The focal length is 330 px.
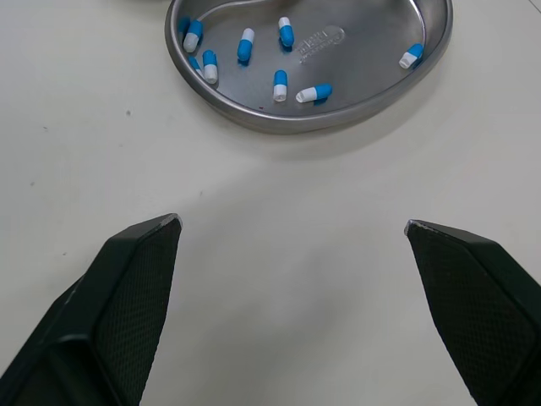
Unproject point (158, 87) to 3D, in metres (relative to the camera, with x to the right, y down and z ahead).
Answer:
(-0.064, -0.066, 0.185)

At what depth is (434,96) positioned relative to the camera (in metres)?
0.208

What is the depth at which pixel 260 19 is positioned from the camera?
0.204 m

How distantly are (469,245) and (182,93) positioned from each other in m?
0.164

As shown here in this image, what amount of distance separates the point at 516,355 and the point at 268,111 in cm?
15.8

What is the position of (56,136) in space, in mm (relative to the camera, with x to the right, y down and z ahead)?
(-111, -35, 168)

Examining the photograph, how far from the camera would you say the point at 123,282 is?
0.203 feet

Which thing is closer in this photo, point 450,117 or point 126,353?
point 126,353

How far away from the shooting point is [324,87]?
19.2 cm

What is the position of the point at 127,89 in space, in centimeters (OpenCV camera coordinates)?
(-8.0, -6.4, 18.2)

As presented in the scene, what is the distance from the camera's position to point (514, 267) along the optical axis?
0.066 metres

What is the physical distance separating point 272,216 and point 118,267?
0.367 ft

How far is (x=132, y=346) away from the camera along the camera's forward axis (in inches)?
2.53

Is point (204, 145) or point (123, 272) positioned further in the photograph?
point (204, 145)

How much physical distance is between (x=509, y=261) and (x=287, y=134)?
0.443 feet

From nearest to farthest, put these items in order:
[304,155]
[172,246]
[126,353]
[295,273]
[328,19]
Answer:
[126,353]
[172,246]
[295,273]
[304,155]
[328,19]

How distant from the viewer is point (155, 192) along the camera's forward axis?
0.547ft

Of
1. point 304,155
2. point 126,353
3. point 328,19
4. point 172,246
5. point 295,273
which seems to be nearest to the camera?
point 126,353

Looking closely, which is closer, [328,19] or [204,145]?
[204,145]

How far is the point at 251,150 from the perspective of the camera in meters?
0.182

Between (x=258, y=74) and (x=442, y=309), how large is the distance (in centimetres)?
15.9

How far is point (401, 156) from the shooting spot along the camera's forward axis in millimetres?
193

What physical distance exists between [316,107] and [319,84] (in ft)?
0.058
